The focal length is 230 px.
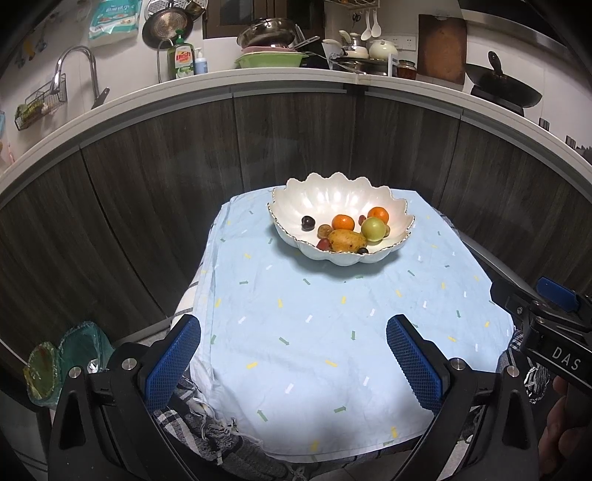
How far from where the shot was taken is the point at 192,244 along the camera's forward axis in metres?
0.638

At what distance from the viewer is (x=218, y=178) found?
22.52 inches

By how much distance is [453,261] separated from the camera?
384 mm

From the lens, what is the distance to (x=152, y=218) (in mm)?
518

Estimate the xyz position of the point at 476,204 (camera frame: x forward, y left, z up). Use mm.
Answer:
(462, -498, 129)

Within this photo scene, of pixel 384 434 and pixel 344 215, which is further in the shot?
pixel 344 215

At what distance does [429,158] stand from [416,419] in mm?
636

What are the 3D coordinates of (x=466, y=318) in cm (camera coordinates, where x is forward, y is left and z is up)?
(28.5, -28.7, -11.1)

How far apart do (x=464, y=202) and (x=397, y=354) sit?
0.617 m

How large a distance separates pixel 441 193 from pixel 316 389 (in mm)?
616

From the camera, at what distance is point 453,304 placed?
0.310m

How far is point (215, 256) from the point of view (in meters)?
0.400

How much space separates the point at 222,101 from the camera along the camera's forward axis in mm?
451

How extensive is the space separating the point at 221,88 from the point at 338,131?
430 mm

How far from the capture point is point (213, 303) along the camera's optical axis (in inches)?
12.94

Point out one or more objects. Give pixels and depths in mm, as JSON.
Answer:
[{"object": "cluttered kitchen counter", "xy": [259, 74], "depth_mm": 435}, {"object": "light blue cloth", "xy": [315, 333], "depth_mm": 295}, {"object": "green apple", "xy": [373, 229], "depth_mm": 401}, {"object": "dark plum", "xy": [308, 223], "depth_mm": 446}, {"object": "white scalloped bowl", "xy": [333, 192], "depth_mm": 523}, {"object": "yellowish mango", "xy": [347, 239], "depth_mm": 384}]

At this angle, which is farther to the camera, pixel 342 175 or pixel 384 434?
pixel 342 175

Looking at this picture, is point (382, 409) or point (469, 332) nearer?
point (382, 409)
